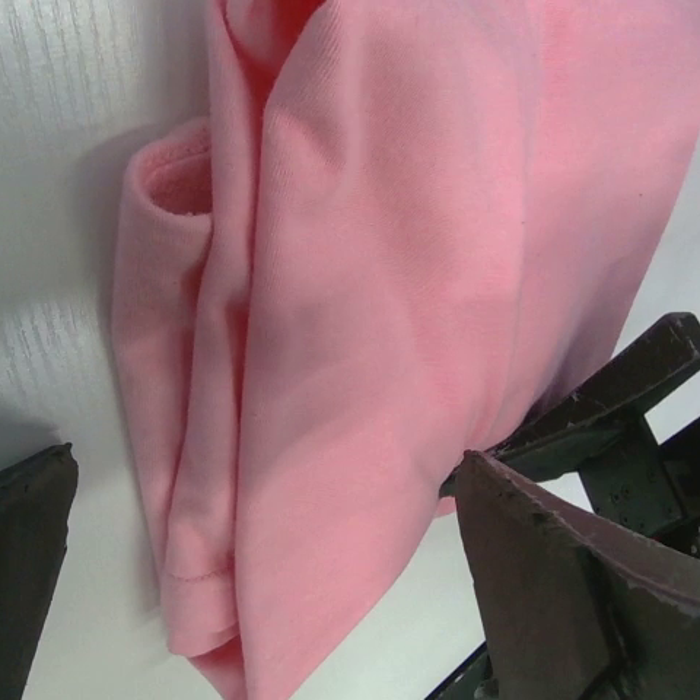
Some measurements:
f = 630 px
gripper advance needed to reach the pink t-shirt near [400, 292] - 34 millimeters
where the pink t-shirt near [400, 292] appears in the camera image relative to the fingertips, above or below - above
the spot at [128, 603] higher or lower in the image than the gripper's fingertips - lower
